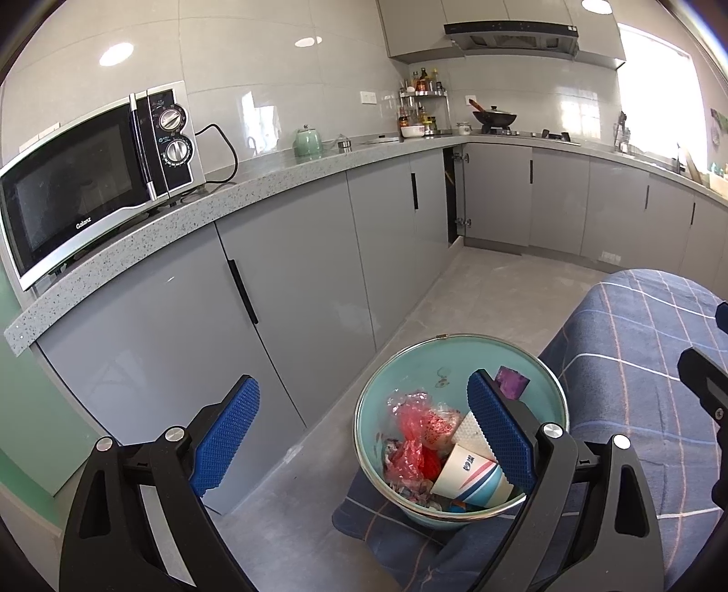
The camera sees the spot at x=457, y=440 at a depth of 29.5 centimetres.
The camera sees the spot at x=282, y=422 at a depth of 71.3 centimetres.
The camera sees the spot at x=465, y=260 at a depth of 173.7 centimetres.
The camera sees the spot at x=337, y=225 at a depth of 73.1 centimetres.
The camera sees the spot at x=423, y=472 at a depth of 30.0 centimetres.
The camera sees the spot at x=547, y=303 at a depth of 126.0 centimetres.
